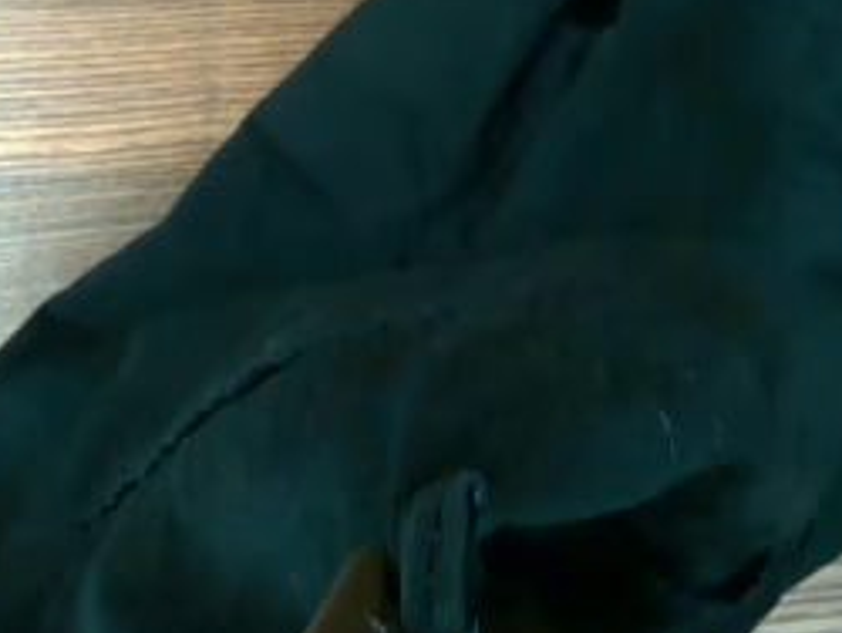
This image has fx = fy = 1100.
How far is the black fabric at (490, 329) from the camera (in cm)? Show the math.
Physical size ≈ 23.2 cm
Edge pixels: (271, 99), (761, 614)
Apparent size = √((761 − 271)² + (614 − 99)²) = 711 px
Distance = focal length × physical size / apparent size = 1100 × 23.2 / 711 = 35.9 cm
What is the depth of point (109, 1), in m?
0.339
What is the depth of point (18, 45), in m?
0.335
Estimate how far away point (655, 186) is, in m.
0.359
